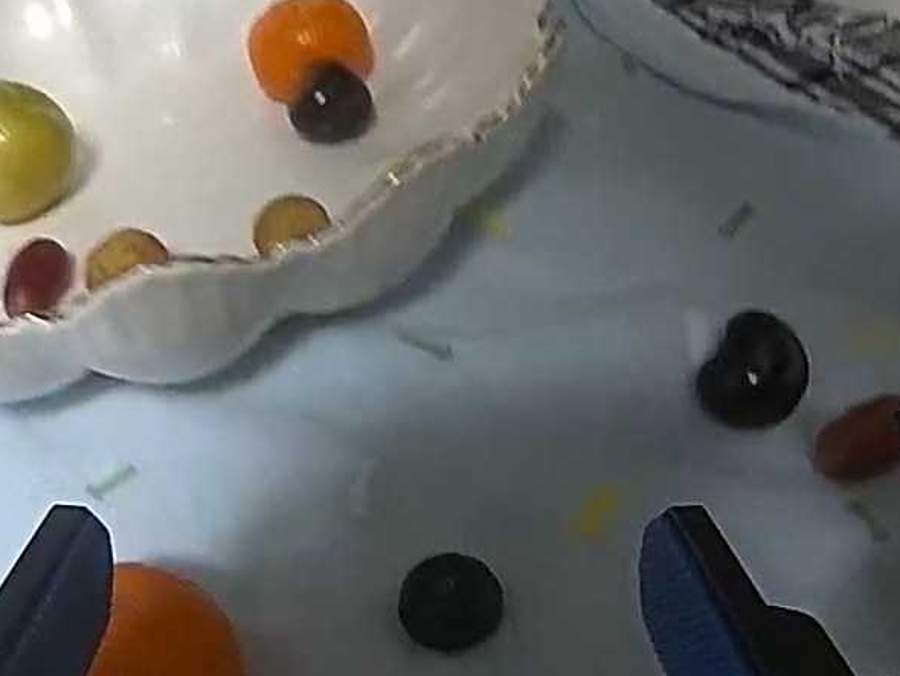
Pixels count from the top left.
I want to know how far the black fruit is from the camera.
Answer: The black fruit sits about 0.183 metres away.
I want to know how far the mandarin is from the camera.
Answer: The mandarin sits about 0.158 metres away.
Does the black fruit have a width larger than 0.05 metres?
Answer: No.
